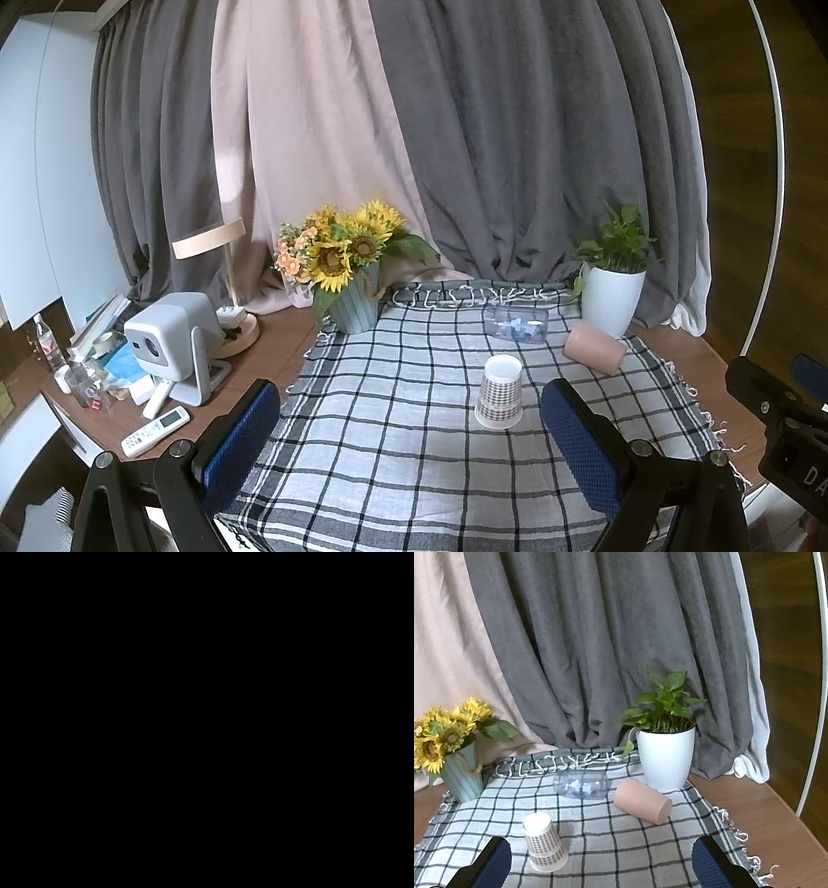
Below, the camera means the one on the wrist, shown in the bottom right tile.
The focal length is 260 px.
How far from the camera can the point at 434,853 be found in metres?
0.425

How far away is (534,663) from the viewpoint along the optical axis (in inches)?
26.17

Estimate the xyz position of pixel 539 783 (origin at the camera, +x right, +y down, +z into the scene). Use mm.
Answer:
(-233, 178, 709)

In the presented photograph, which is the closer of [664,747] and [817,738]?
[817,738]

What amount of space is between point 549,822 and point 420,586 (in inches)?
30.83

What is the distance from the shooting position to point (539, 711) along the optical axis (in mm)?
737

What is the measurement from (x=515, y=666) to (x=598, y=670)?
22.7cm

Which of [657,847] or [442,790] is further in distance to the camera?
[442,790]

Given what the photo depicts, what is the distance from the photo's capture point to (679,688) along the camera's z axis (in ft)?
2.051

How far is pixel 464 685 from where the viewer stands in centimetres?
68.1

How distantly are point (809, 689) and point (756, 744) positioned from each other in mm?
240

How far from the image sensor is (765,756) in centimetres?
60.8

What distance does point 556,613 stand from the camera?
2.126ft

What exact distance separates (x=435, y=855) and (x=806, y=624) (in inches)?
36.61

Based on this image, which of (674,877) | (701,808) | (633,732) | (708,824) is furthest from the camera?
(633,732)

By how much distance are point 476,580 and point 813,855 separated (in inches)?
42.42

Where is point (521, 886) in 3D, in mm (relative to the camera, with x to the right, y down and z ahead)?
(-171, 283, 365)

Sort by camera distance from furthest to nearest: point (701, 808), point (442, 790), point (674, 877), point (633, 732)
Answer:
point (442, 790) > point (633, 732) > point (701, 808) > point (674, 877)

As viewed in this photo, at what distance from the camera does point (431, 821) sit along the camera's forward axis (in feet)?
1.817

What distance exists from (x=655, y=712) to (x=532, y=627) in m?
0.398

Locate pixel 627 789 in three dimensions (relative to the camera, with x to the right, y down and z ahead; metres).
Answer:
(0.014, 0.143, 0.533)

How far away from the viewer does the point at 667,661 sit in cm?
65.3

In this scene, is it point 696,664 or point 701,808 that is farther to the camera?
point 696,664
